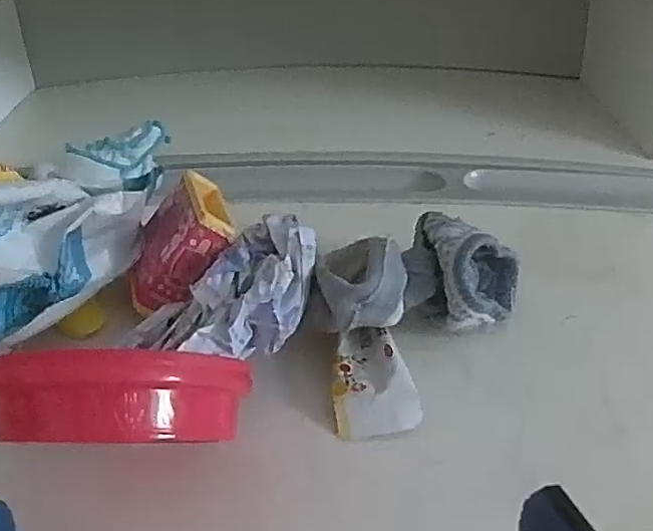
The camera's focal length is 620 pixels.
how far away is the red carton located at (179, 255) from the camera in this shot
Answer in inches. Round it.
~9in

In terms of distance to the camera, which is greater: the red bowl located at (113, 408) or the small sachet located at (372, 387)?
the small sachet

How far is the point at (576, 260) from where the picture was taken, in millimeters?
~281mm

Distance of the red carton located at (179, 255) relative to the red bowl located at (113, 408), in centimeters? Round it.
~10cm

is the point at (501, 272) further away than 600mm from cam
no

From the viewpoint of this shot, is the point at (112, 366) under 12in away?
yes

